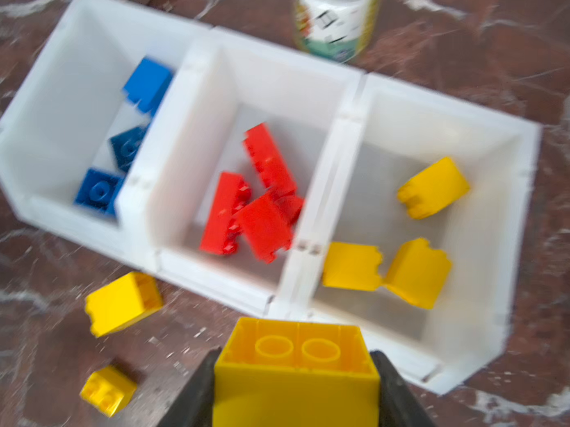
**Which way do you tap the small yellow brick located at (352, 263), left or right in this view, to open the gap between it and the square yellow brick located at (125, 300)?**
right

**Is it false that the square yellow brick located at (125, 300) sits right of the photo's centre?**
yes

